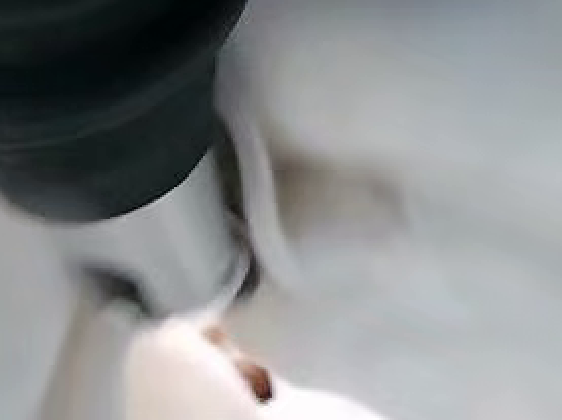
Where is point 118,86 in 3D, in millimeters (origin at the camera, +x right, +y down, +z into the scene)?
(-16, -13, 64)

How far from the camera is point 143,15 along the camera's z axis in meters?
0.063

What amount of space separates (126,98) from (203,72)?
0.042ft

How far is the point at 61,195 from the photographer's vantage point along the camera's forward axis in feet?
0.254

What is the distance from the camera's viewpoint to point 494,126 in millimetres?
83

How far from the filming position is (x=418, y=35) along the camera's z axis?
0.084 m

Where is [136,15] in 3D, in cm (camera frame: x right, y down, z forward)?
(-1.4, -1.9, 6.2)

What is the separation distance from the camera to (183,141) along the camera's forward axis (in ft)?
0.267

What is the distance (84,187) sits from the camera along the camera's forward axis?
3.00 inches

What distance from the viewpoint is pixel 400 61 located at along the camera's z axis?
84 millimetres

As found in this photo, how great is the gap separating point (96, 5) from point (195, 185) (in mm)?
26

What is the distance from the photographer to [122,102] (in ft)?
0.216

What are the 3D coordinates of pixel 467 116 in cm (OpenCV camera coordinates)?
(2.5, -1.3, 8.4)

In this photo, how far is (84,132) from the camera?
0.222 feet
